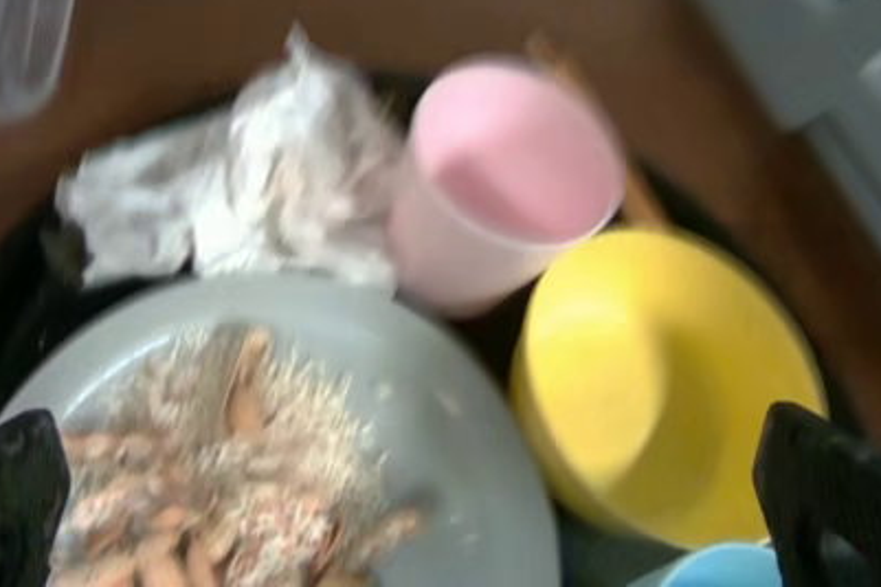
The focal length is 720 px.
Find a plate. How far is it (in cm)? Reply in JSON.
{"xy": [427, 401], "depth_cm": 27.1}
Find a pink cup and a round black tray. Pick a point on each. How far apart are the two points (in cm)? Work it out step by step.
Pink cup: pixel (510, 192), depth ≈ 30.3 cm
Round black tray: pixel (23, 308), depth ≈ 25.3 cm
Offset in the image plane ≈ 18.5 cm
Depth offset = 30.3 - 25.3 = 5.0 cm
Total distance = sqrt(offset in the image plane^2 + depth offset^2) = sqrt(18.5^2 + 5.0^2) = 19.2 cm
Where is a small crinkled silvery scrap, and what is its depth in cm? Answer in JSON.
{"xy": [247, 190], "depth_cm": 26.2}
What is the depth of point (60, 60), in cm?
32.0
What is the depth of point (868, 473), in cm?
7.3
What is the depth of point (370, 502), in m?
0.25
